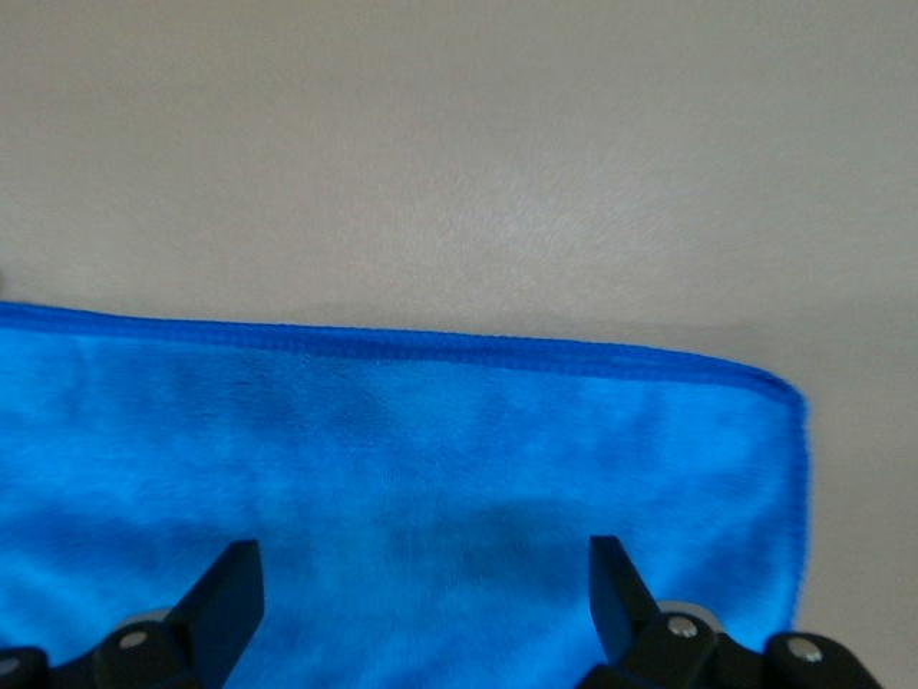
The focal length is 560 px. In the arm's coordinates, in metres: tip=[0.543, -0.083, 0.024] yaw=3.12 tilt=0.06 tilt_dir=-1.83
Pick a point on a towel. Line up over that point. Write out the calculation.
Towel: pixel (422, 481)
Going straight down, the gripper lands at: (428, 520)
Gap right in the image ≈ -0.002 m
Gap up in the image ≈ 0.014 m
Image right, in the arm's axes = (cos(yaw), sin(yaw)) = (cos(3.12), sin(3.12)) = (-1.000, 0.022)
Image up, in the arm's axes = (-sin(yaw), cos(yaw)) = (-0.022, -1.000)
Move = gap right × image right + gap up × image up = -0.002 × (-1.000, 0.022) + 0.014 × (-0.022, -1.000) = (0.002, -0.014) m
New position = tip + move = (0.543, -0.083) + (0.002, -0.014) = (0.545, -0.097) m
Distance to move = √(0.002² + (-0.014)²) = 0.014 m
Already lined up (within 0.02 m)? 0.014 < 0.02, so yes
